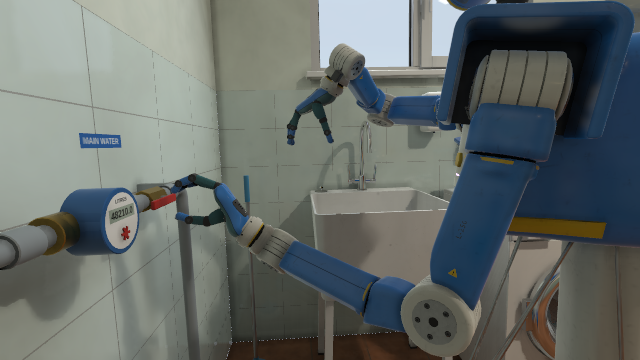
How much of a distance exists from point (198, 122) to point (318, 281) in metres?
1.026

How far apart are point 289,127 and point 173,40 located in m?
0.585

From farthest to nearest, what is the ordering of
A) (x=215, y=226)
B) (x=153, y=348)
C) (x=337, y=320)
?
(x=337, y=320)
(x=215, y=226)
(x=153, y=348)

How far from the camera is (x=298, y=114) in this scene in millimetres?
833

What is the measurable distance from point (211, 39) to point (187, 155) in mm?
728

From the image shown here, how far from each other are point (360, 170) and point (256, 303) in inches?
37.39

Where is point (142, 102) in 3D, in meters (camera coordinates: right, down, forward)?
(-0.487, -0.213, 0.853)

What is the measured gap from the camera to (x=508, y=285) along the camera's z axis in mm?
1188

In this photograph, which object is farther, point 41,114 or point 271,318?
point 271,318

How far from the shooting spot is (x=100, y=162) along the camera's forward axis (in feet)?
2.183

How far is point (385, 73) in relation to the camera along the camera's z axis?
1.600 meters

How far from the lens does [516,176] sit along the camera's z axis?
0.375 metres

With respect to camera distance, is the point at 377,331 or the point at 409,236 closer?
the point at 409,236

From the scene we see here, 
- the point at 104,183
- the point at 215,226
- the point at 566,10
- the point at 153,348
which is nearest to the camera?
the point at 566,10

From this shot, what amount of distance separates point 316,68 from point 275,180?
65.8 centimetres

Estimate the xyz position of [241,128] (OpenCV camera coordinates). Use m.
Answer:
(-0.415, -0.272, 1.644)

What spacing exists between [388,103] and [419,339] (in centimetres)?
76.7

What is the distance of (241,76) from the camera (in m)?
1.615

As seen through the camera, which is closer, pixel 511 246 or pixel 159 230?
pixel 159 230

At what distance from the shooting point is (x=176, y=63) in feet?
3.616

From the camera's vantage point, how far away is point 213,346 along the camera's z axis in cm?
142.1

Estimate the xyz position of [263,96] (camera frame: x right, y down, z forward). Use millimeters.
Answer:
(-297, -439, 1633)

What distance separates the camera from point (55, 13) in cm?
55.5
